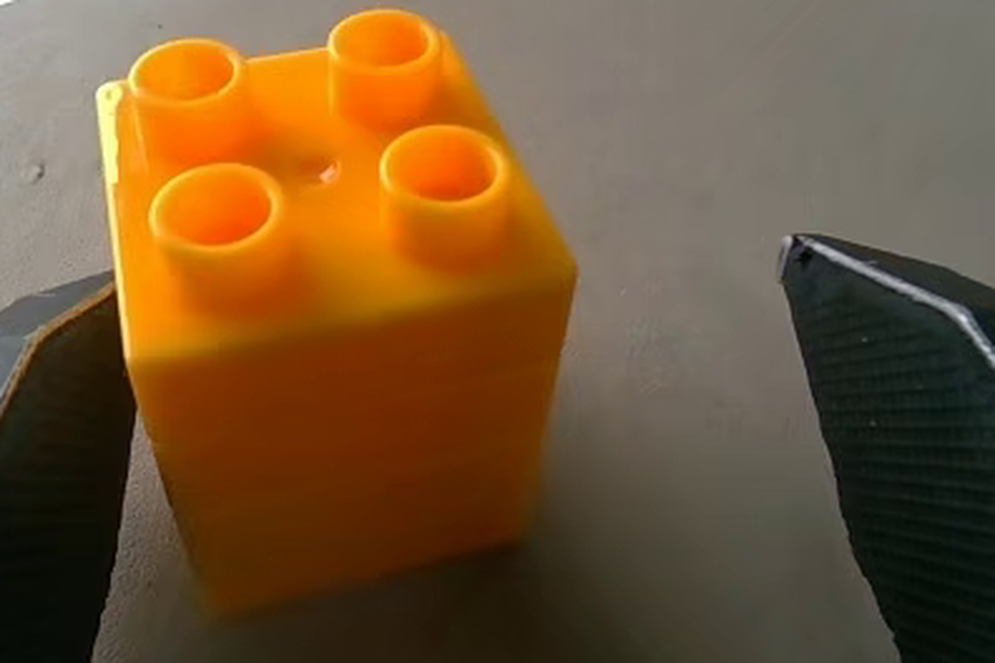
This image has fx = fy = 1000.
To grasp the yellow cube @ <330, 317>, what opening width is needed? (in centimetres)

Something like 3.4cm.

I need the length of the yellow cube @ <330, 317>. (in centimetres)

close to 5.1cm

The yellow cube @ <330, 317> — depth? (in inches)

Somewhere near 2.8in.

